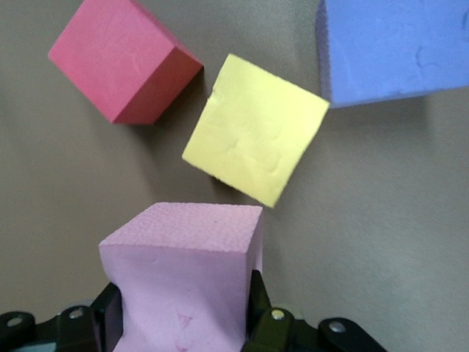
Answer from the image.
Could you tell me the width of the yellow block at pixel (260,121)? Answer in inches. 2.2 in.
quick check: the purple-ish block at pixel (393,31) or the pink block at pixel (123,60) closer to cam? The purple-ish block.
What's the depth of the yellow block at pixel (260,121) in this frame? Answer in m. 0.167 m.
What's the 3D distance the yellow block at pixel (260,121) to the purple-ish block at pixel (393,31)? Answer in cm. 7.3 cm.
